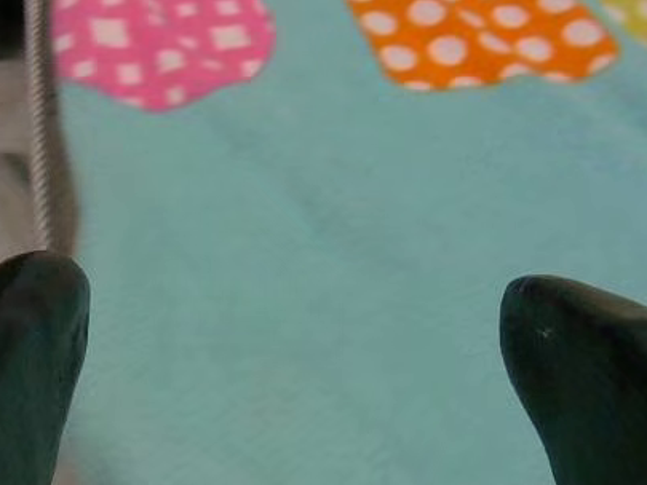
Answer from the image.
<question>Please tell me the depth of point <162, 436> as seen from the camera.</question>
<answer>21.1 cm</answer>
<question>Please tell me the depth of point <166, 211> as seen from the camera.</question>
<answer>26.3 cm</answer>
<question>Please tell me the depth of point <596, 388> as seen from the camera.</question>
<answer>7.9 cm</answer>
<question>Please tell me the depth of point <540, 410> as seen from the camera.</question>
<answer>9.5 cm</answer>
<question>Please tell me the depth of point <368, 225> as seen from the camera.</question>
<answer>28.1 cm</answer>
<question>Please tell me the depth of point <253, 8> as seen from the camera.</question>
<answer>35.1 cm</answer>
